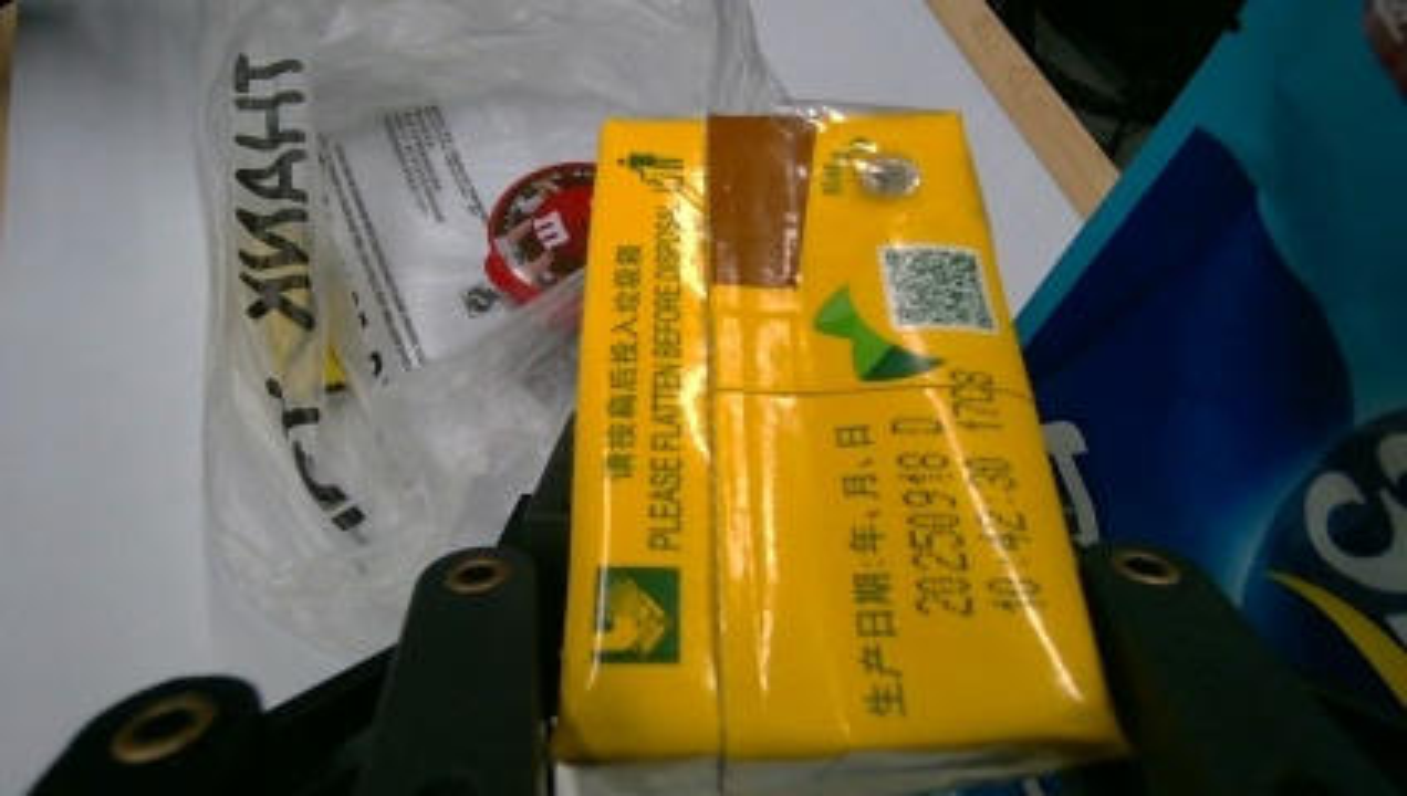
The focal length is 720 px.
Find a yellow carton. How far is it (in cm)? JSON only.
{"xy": [827, 625], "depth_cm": 6.7}
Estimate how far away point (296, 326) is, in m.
0.260
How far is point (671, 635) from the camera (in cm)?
6.6
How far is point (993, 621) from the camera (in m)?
0.066
